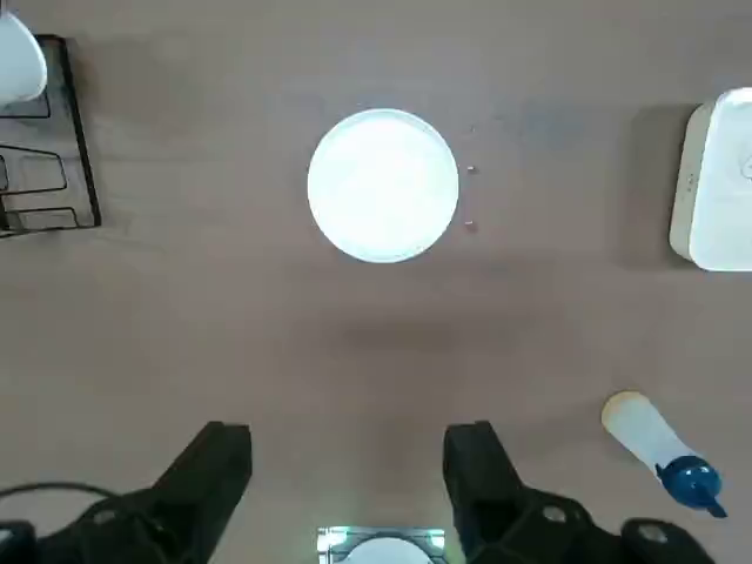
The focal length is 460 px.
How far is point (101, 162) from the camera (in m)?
0.574
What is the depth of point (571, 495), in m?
0.679
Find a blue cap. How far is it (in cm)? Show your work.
Pixel: (693, 482)
Opposite edges: (673, 497), (721, 480)
Span in the image = sqrt((721 - 673)^2 + (497 - 480)^2) = 51 px
Physical span ≈ 5.3 cm
Depth = focal length * physical span / span in the image = 460 * 5.3 / 51 = 47.8 cm
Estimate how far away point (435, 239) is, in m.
0.564
